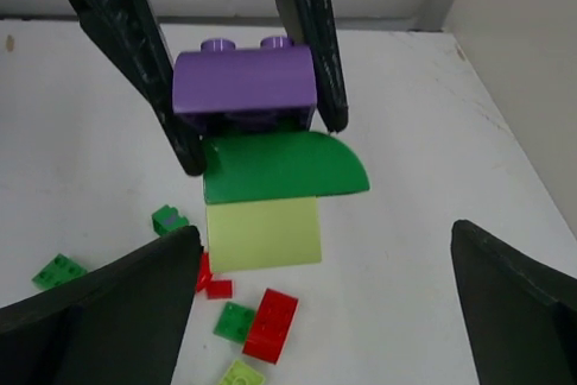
Scanning this photo from bottom to top, which of the purple two-by-four brick at pixel (253, 87) or the red lego at pixel (266, 336) do you reach last?
The purple two-by-four brick.
If the purple two-by-four brick at pixel (253, 87) is ranked as less distant from the camera than the red lego at pixel (266, 336), is that ranking correct or wrong?
Correct.
If the two objects were slid sideways until they lined up along the camera's line of sight, which would be blocked from view, the purple two-by-four brick at pixel (253, 87) or the red lego at pixel (266, 336)?
The red lego.
